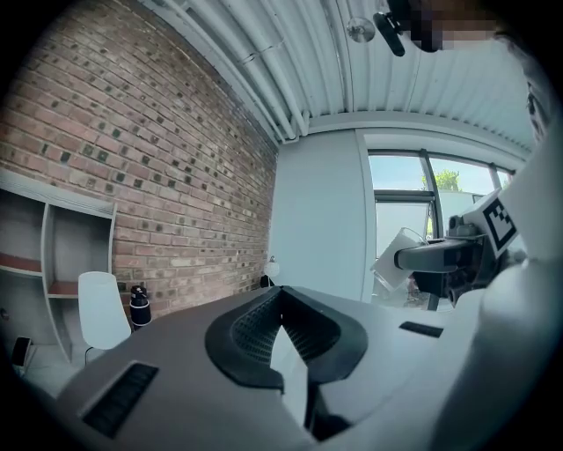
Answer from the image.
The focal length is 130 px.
Seen from the camera, point (162,204) lies further off than the cup near (389,268) by about 1.3 ft.
In camera coordinates, point (367,219) has a depth of 3.9 ft.
The distance between the lens and point (373,197) is 3.9 ft.
Along the camera's viewing axis, point (334,195) is 4.5 ft out.
In camera coordinates, point (296,269) has a depth of 4.6 ft.
Measured in 3D, the distance from point (381,183) to point (367,219) is 2.4 ft.
